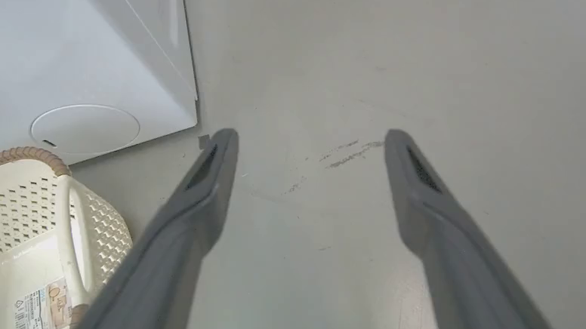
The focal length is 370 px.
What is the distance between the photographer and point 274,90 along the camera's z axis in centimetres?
52.6

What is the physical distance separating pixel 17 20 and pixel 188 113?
0.676 feet

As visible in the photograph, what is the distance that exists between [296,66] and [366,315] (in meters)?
0.338

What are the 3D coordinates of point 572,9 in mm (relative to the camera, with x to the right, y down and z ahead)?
(405, -223, 495)

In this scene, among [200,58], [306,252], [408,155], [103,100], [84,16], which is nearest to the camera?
[408,155]

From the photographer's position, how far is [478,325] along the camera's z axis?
2.54 inches

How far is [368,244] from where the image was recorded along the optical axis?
16.74 inches

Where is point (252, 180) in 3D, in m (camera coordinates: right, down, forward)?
(-0.052, 0.019, 0.478)

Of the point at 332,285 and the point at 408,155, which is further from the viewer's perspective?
the point at 332,285

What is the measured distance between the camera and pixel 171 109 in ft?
1.429

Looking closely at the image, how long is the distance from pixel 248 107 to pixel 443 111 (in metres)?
0.266

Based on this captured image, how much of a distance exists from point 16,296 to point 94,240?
0.221m

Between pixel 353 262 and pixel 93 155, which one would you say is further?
pixel 93 155

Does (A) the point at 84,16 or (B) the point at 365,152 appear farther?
(B) the point at 365,152

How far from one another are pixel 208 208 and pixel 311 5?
22.11 inches

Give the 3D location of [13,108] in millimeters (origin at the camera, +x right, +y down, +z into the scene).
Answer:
(-281, -56, 365)

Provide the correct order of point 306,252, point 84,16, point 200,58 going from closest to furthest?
point 84,16
point 306,252
point 200,58

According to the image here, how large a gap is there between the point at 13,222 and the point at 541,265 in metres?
0.594

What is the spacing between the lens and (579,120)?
17.19 inches

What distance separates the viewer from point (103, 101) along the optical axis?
0.390 m

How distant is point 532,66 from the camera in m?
0.475

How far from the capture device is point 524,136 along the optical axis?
1.452 ft

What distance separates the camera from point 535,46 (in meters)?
0.483
